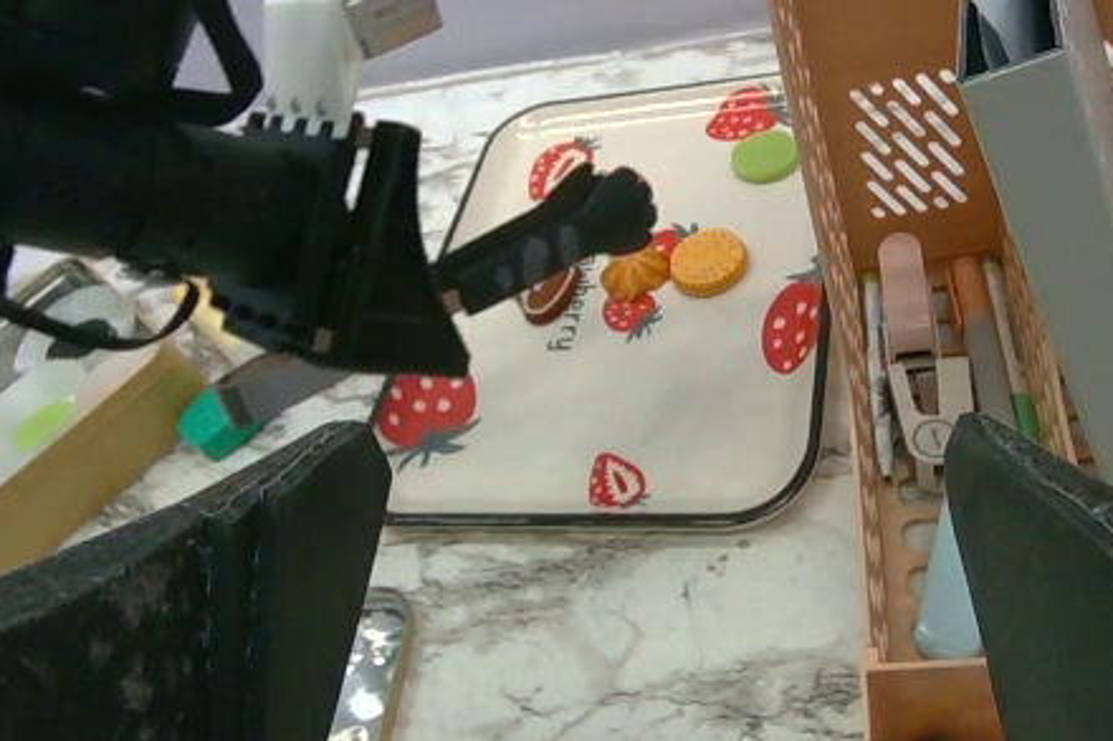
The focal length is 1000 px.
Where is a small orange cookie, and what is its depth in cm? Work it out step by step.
Location: (712, 259)
Edge pixels: (674, 279), (742, 246)
Size in pixels = √((742 - 674)² + (279 - 246)²) = 76 px
Real size ≈ 4.5 cm
Distance = focal length × real size / size in pixels = 1000 × 4.5 / 76 = 59.2 cm
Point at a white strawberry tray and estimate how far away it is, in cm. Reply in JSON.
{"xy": [666, 410], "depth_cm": 54.1}
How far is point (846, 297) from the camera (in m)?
0.44
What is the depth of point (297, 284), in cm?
37.0
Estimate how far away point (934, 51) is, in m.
0.45
